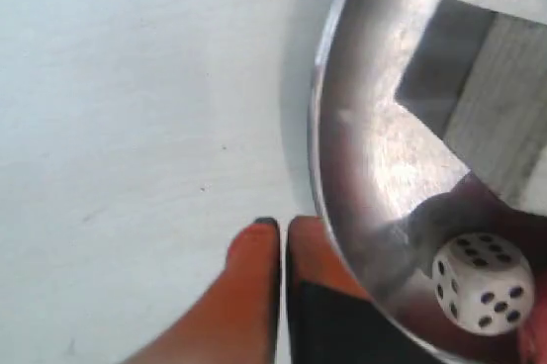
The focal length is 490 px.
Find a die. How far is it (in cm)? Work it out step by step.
Location: (481, 281)
Endpoints: (437, 299), (529, 268)
Size in pixels = sqrt((529 - 437)^2 + (299 - 268)^2) = 97 px
Actual size ≈ 3.6 cm
Distance = focal length * actual size / size in pixels = 490 * 3.6 / 97 = 18.2 cm
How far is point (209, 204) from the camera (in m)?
0.17
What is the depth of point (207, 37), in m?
0.15
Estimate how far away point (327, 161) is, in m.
0.16
